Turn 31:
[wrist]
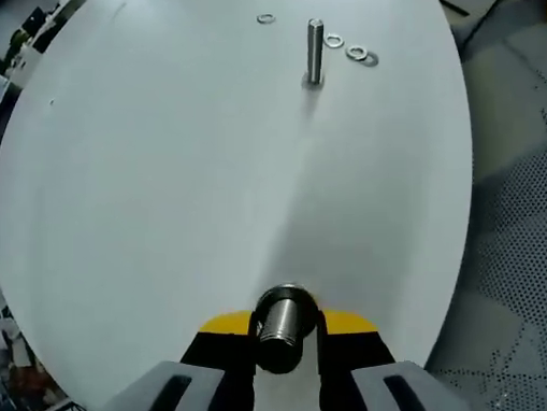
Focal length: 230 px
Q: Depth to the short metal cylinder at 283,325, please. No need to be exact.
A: It's roughly 9 cm from the lens.
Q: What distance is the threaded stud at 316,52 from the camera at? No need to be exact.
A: Its depth is about 12 cm.
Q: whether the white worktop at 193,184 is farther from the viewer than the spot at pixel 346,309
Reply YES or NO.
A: YES.
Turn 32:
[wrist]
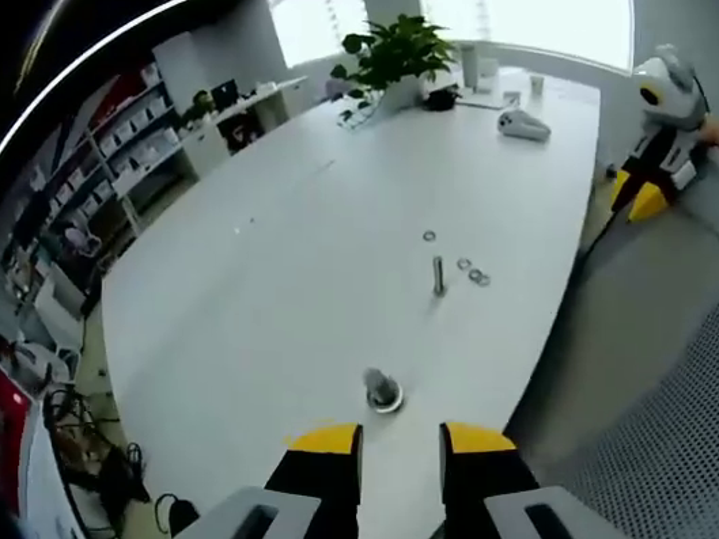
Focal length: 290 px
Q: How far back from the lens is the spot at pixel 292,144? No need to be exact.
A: The depth is 91 cm.
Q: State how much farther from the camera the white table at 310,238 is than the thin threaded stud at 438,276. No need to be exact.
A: Roughly 18 cm farther from the camera.
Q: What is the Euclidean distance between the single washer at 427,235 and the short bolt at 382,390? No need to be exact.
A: About 26 cm, straight-line.
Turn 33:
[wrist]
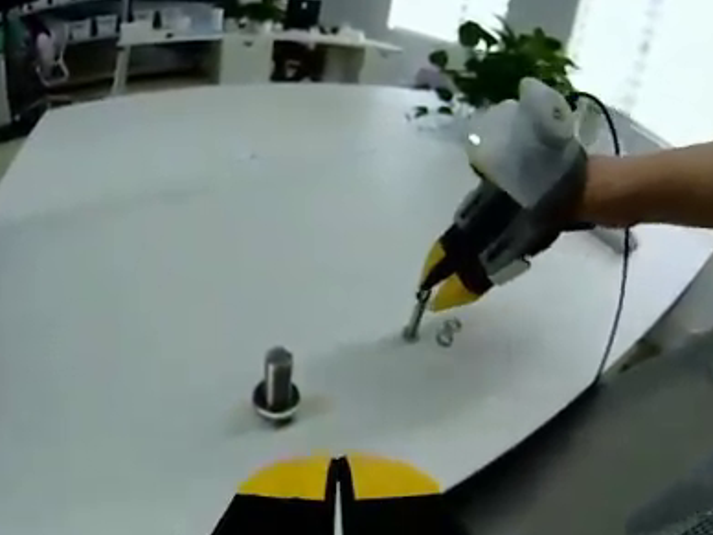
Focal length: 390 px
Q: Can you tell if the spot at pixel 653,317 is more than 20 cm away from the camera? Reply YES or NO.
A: YES.
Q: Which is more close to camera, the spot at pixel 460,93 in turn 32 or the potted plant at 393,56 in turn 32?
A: Pretty sure it's the potted plant at 393,56 in turn 32.
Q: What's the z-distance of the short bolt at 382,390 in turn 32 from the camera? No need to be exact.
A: Depth: 24 cm.
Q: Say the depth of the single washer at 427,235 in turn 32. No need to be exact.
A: That's 43 cm.
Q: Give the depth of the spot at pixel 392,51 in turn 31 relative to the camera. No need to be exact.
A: The camera is 16 cm from the spot at pixel 392,51 in turn 31.
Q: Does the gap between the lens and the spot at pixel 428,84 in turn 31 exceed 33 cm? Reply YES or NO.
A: NO.
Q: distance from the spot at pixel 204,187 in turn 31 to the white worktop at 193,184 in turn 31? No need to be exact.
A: Estimated: 1 cm.
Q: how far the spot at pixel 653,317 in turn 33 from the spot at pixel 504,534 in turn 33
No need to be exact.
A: Somewhere around 47 cm.
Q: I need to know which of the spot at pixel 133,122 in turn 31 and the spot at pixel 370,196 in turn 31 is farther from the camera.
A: I'd go with the spot at pixel 133,122 in turn 31.
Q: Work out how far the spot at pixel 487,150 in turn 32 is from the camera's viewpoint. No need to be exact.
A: Its depth is about 59 cm.
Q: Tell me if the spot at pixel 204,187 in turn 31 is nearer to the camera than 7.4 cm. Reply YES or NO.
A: NO.
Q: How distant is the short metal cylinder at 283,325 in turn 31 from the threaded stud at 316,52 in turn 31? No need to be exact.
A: Somewhere around 16 cm.
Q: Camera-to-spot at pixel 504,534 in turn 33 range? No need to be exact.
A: Estimated at 23 cm.
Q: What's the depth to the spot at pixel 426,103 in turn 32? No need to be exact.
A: It's 87 cm away.
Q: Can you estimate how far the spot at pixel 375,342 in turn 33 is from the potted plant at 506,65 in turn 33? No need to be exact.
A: approx 86 cm
